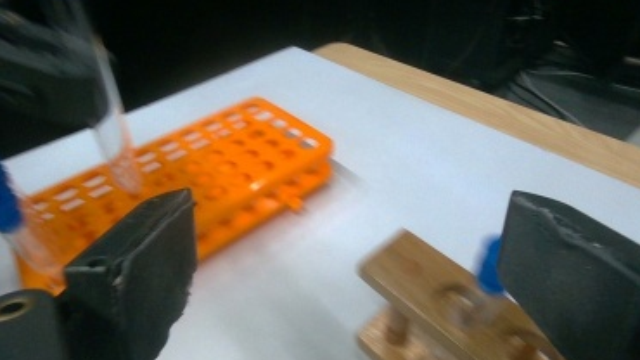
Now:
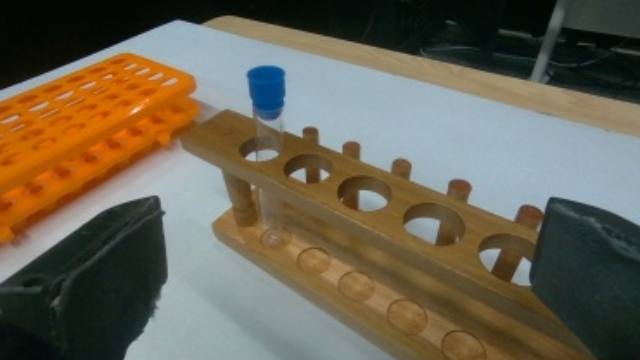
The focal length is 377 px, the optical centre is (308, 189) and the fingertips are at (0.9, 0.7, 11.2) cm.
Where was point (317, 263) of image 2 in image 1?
out of view
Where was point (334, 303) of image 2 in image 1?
out of view
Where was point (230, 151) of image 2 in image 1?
[423, 301]
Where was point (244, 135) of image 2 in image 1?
[434, 279]
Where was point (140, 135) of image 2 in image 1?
[273, 199]
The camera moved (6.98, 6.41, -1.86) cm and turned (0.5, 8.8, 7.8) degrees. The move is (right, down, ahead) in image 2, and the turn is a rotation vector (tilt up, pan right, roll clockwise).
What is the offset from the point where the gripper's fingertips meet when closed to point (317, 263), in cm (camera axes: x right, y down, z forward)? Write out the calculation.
Match in image 1: out of view, so can't triangulate
Estimated depth ≈ 21.9 cm
Right of the camera = (x - centre x) * depth / focal length = (317 - 308) * 21.9 / 377 = 0.5 cm
Down from the camera = (y - centre y) * depth / focal length = (263 - 189) * 21.9 / 377 = 4.3 cm
From the fingertips = (right, down, depth) - fingertips = (0.5, 4.3, 21.9) - (0.9, 0.7, 11.2) = (-0.4, 3.6, 10.7) cm
Would the fingertips close on that exact spot? no
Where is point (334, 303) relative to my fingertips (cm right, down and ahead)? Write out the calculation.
Match in image 1: out of view, so can't triangulate
Estimated depth ≈ 20.1 cm
Right of the camera = (x - centre x) * depth / focal length = (334 - 308) * 20.1 / 377 = 1.4 cm
Down from the camera = (y - centre y) * depth / focal length = (303 - 189) * 20.1 / 377 = 6.1 cm
From the fingertips = (right, down, depth) - fingertips = (1.4, 6.1, 20.1) - (0.9, 0.7, 11.2) = (0.5, 5.4, 8.9) cm
Would the fingertips close on that exact spot? no
